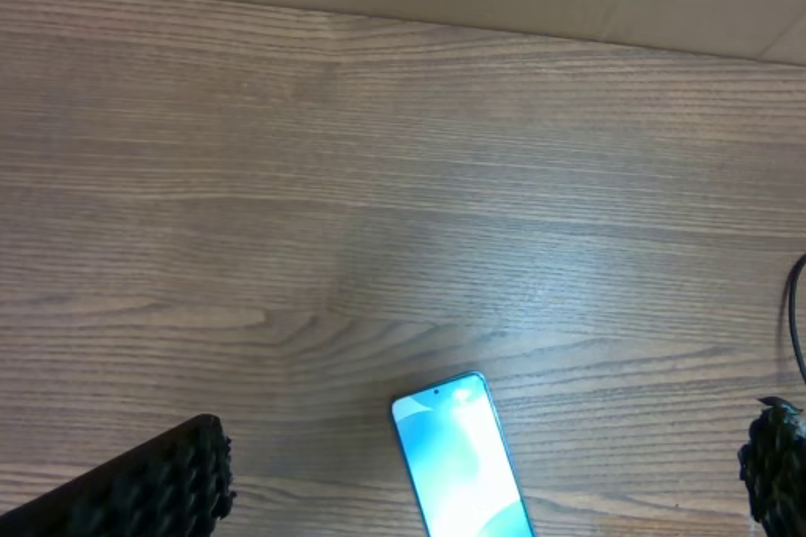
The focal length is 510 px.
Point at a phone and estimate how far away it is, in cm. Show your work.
Position in the image: (445, 419)
Opposite edges: (413, 484), (509, 455)
Apparent size = sqrt((509 - 413)**2 + (484 - 455)**2) = 100 px
Physical size ~ 7.5 cm
Distance from the camera = focal length * physical size / apparent size = 510 * 7.5 / 100 = 38.2 cm
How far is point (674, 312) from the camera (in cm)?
41.9
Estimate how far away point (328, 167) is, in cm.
41.0
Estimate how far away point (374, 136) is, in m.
0.417
